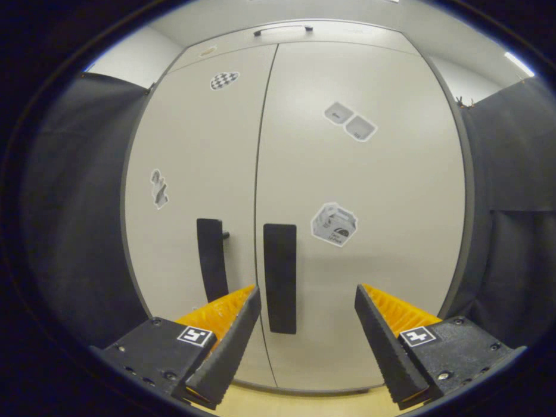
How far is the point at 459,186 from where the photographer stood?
0.151 metres

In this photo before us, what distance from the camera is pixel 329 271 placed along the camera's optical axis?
0.193 m

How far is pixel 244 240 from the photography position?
0.700 feet

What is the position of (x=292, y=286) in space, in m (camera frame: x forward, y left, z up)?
(0.177, -0.013, -0.088)

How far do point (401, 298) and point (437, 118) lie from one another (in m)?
0.271

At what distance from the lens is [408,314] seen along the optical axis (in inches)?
3.03

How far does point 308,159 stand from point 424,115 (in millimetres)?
171

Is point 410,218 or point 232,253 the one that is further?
point 232,253

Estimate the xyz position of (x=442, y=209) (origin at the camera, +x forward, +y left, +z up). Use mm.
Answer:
(159, -187, 1)

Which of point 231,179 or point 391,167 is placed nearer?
point 391,167

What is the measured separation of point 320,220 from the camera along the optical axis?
19.4 centimetres

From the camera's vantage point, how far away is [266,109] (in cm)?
20.7

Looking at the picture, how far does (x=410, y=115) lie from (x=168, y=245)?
0.373 meters

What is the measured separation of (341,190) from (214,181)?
0.146 meters

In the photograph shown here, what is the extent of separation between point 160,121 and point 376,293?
38.2cm

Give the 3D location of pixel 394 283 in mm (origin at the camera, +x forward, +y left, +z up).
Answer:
(175, -131, -100)

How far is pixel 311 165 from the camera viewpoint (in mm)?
196

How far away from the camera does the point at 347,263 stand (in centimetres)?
18.8

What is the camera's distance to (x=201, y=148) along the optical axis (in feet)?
0.734

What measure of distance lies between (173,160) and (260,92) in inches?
6.13

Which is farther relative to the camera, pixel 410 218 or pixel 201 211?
pixel 201 211
